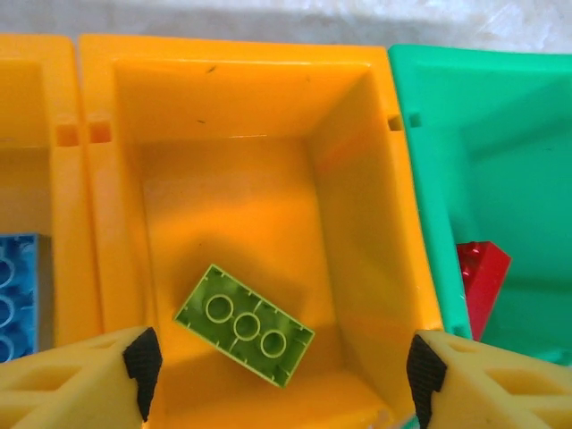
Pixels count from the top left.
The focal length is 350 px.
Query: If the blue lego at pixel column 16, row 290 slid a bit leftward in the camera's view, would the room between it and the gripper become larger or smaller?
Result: larger
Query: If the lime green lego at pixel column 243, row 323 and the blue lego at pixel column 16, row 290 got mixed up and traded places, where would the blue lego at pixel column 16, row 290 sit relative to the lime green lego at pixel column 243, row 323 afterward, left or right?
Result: right
